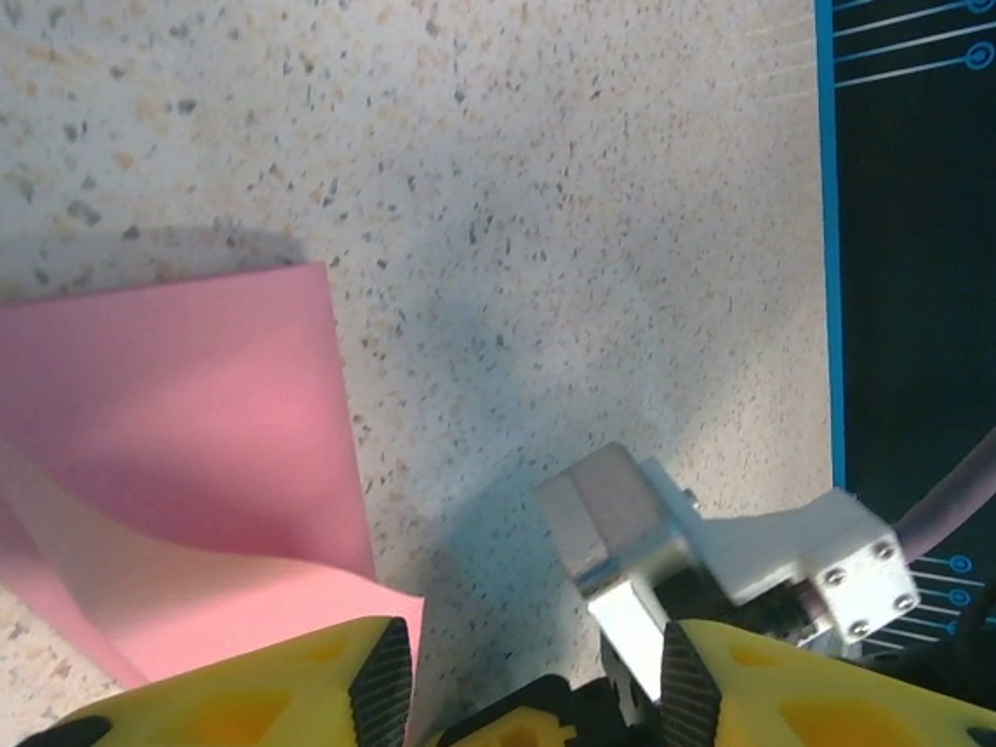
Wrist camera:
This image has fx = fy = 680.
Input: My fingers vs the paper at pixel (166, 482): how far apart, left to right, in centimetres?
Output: Around 6.9 centimetres to the left.
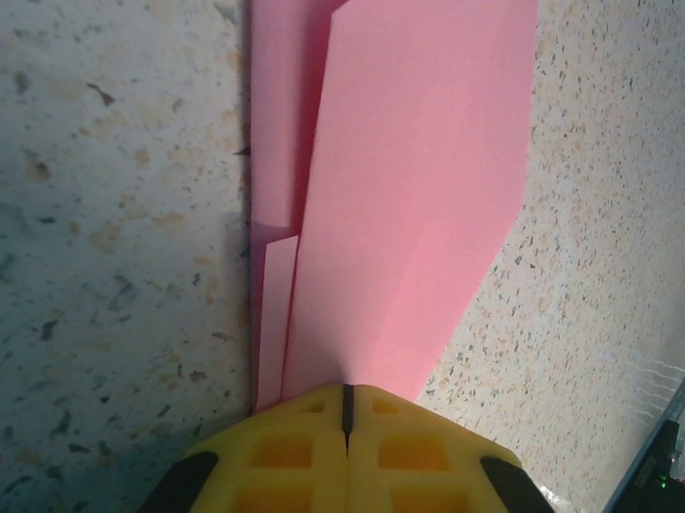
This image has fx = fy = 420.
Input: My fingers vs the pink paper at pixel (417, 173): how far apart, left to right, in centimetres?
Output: Around 1.5 centimetres to the right.
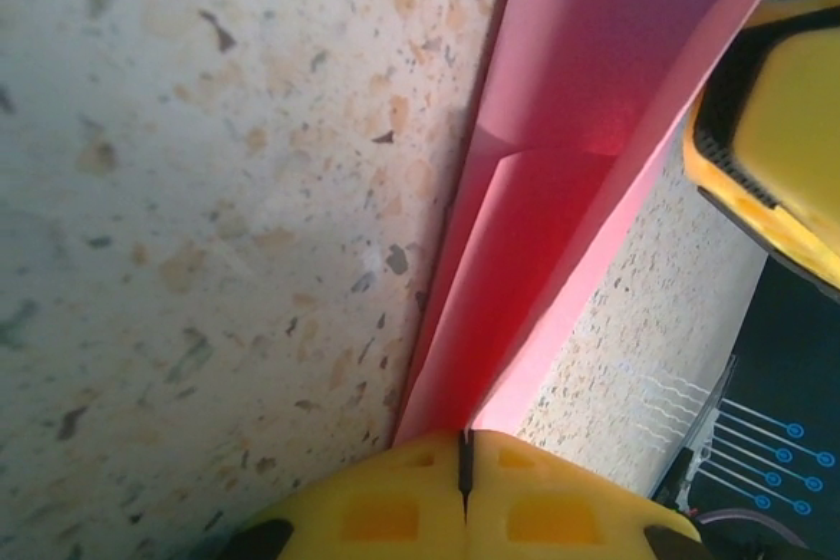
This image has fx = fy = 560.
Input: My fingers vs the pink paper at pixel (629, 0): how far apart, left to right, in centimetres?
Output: Around 1.9 centimetres to the right.
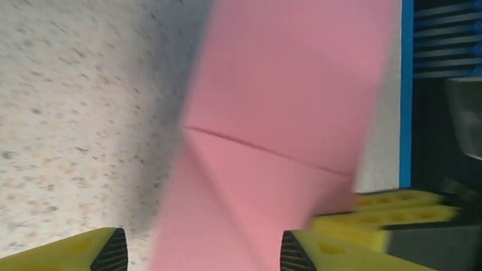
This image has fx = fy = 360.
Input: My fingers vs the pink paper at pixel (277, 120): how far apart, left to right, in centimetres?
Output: Around 3.7 centimetres to the right.
